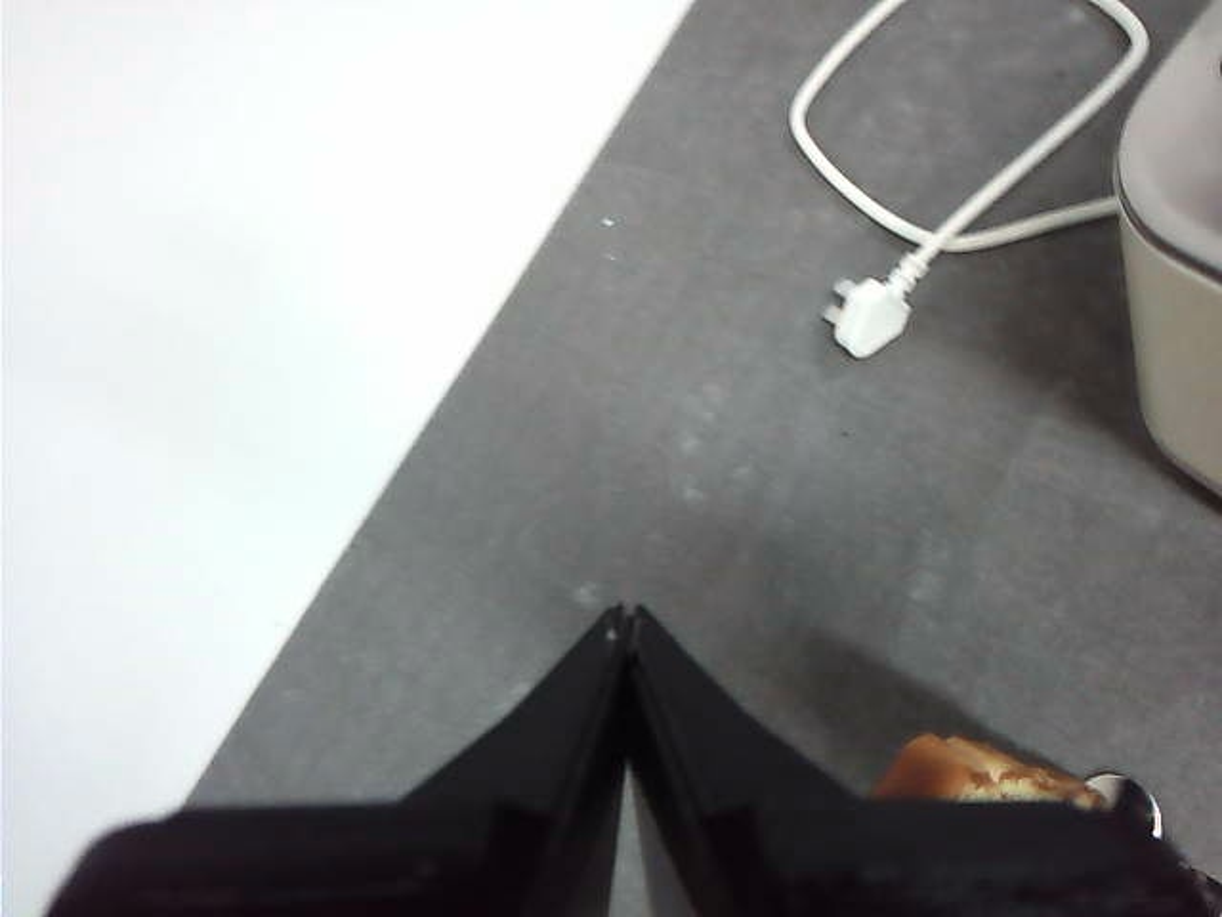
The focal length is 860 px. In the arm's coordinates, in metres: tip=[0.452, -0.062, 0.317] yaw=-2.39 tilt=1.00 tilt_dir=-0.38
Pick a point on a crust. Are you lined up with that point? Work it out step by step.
Crust: pixel (982, 772)
Spot straight below the gripper: (1054, 842)
Error right in the image ≈ 0.005 m (measured in the arm's xy plane; from this camera angle, the point appears left of the landing spot)
Error up in the image ≈ 0.009 m
Image right, in the arm's axes = (cos(yaw), sin(yaw)) = (cos(-2.39), sin(-2.39)) = (-0.731, -0.683)
Image up, in the arm's axes = (-sin(yaw), cos(yaw)) = (0.683, -0.731)
Move = error right × image right + error up × image up = 0.005 × (-0.731, -0.683) + 0.009 × (0.683, -0.731) = (0.002, -0.010) m
Goal = tip + move = (0.452, -0.062) + (0.002, -0.010) = (0.454, -0.072) m
Distance to move = √(0.002² + (-0.010)²) = 0.010 m
Lined up (within 0.02 m)? 0.010 < 0.02, so yes
